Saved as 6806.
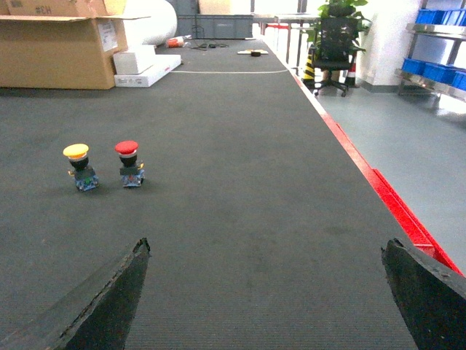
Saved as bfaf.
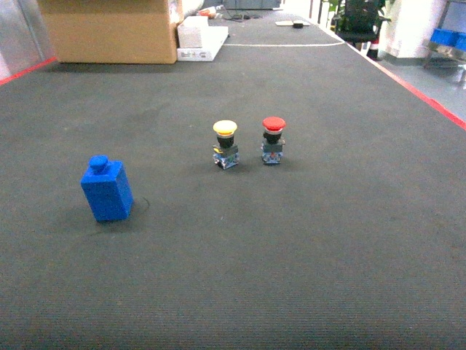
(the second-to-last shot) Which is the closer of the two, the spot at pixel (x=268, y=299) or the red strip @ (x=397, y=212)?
the spot at pixel (x=268, y=299)
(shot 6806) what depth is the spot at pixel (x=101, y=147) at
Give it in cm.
approx. 68.3 cm
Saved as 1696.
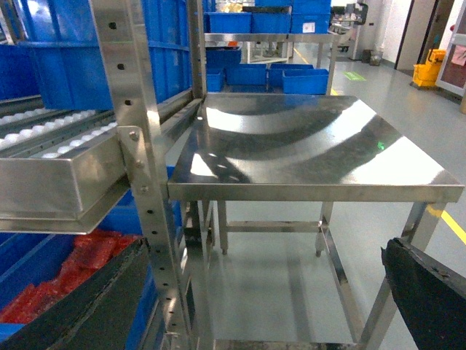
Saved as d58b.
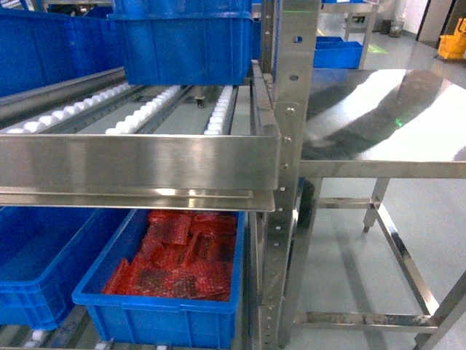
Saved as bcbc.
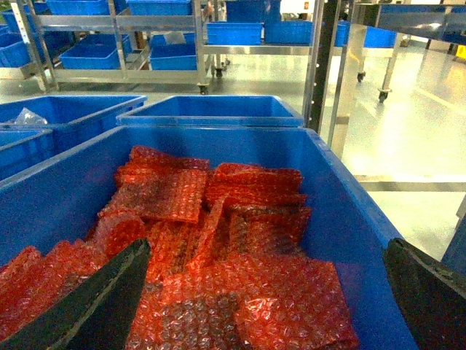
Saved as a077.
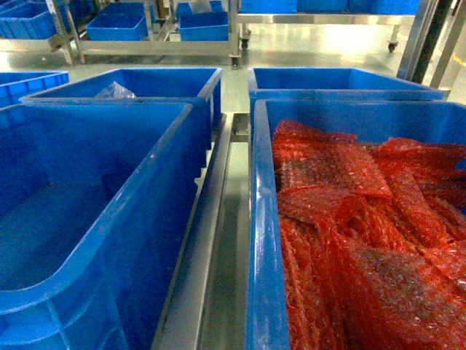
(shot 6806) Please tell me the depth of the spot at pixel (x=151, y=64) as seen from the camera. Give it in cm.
approx. 129.4 cm
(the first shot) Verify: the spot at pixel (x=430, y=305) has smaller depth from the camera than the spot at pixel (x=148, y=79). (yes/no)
yes
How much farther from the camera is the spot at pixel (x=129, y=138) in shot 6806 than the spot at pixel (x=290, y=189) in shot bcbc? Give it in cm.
28.1 cm
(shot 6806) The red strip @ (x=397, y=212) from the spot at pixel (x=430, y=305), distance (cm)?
approx. 45.5 cm
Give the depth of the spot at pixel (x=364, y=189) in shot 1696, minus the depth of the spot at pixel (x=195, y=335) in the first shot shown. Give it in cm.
23.7 cm
